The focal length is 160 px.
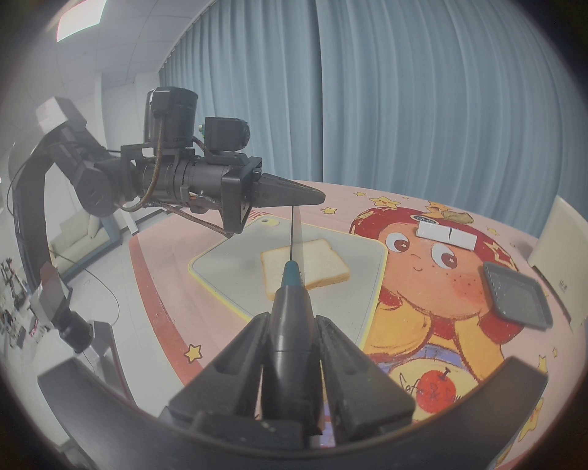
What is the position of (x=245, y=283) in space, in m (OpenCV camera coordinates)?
(-0.060, 0.061, 0.189)

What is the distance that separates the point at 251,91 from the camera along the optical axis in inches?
39.37

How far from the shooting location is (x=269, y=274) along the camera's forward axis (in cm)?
18.6

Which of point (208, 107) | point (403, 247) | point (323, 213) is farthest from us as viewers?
point (208, 107)

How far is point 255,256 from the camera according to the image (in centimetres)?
23.2

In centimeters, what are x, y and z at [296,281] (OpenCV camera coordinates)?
(0.2, 2.6, 8.5)

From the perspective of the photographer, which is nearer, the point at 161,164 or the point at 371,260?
the point at 161,164

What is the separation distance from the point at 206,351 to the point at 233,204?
139mm

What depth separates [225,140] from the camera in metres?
0.123

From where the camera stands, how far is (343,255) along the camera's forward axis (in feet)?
0.714

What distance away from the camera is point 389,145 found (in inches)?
29.48

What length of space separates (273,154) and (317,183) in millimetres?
840

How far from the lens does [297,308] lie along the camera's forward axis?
72 mm

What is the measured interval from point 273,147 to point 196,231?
3.636 ft

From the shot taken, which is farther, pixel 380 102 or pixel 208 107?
pixel 208 107

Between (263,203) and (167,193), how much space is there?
0.331 feet

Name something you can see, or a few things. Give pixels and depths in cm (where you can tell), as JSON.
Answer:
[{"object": "white cutting board", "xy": [235, 270], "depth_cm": 21.0}, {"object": "dark rectangular tray", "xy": [516, 295]}]

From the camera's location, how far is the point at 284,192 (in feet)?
0.509
